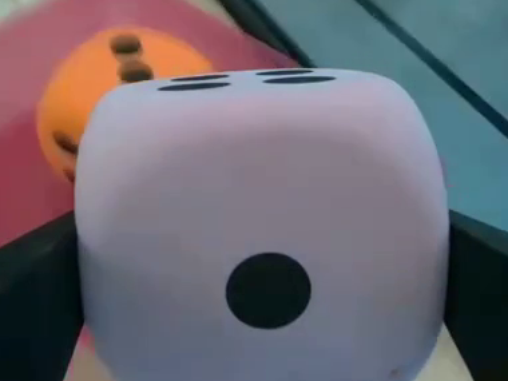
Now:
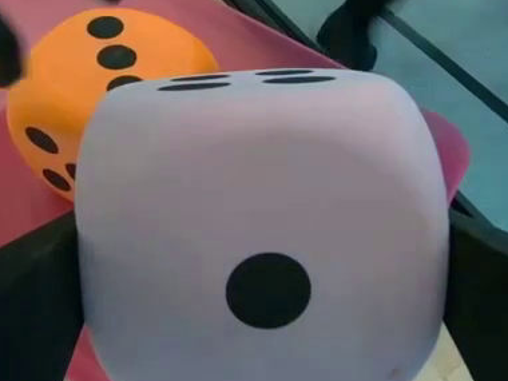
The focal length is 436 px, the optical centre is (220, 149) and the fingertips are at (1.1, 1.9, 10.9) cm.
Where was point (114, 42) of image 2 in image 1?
[132, 58]
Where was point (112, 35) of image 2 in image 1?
[131, 52]
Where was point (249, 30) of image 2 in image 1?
[255, 49]
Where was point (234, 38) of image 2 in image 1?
[241, 56]
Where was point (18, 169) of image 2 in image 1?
[42, 168]
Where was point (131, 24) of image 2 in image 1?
[147, 43]
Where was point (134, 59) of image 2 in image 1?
[150, 74]
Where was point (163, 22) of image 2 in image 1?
[176, 41]
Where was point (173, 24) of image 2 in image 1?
[184, 43]
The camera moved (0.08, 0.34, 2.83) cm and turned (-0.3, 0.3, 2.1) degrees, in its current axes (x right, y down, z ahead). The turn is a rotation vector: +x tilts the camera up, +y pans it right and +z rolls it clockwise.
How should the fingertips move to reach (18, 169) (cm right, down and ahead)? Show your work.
Match in image 1: (42, 168)
Lens distortion: small
With the camera's turn undone = (42, 168) rotated by (0.3, -0.3, -2.1) degrees = (40, 172)
Disparity in x = 40 - 18 = 22 px
Pixels from centre = 40 - 220 = -180 px
Depth = (focal length * move right - pixels from centre * move ahead) / disparity = (436 * 0.08 - (-180) * 2.83) / 22 = (34.88 - (-509.4)) / 22 = 544.28 / 22 = 24.7 cm
Right of the camera = (x - centre x) * depth / focal length = (18 - 220) * 24.7 / 436 = -11.4 cm
Down from the camera = (y - centre y) * depth / focal length = (169 - 149) * 24.7 / 436 = 1.1 cm
Offset = (right, down, depth) - fingertips = (-11.4, 1.1, 24.7) - (1.1, 1.9, 10.9) = (-12.5, -0.8, 13.8) cm
Would closing now pinch that exact spot? no
